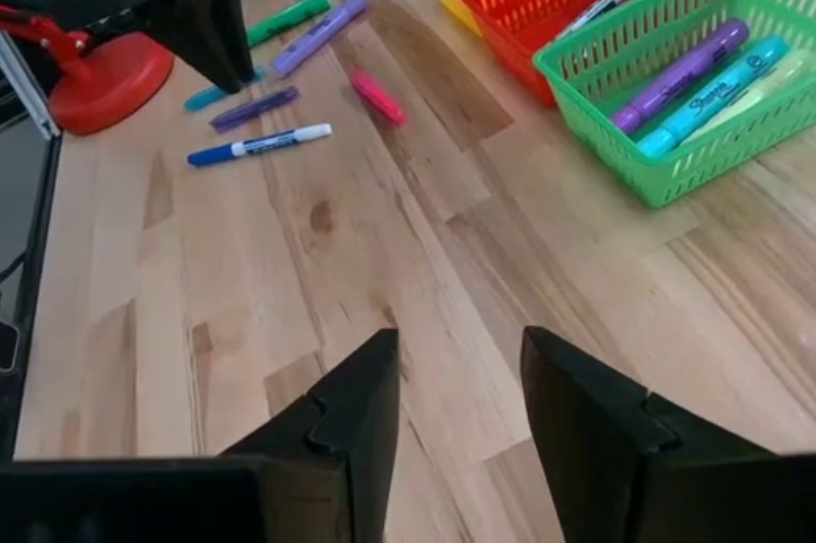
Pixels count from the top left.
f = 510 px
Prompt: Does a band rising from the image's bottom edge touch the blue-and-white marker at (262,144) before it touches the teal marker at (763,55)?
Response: yes

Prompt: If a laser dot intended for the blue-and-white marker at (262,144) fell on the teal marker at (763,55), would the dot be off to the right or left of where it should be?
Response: right

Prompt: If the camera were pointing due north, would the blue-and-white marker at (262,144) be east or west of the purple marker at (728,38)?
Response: west

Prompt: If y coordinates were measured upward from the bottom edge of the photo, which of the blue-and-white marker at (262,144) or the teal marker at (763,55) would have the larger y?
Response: the teal marker

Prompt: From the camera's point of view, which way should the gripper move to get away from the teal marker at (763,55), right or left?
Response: left

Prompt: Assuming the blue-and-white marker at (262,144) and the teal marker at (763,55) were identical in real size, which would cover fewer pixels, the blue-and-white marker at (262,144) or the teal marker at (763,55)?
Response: the blue-and-white marker

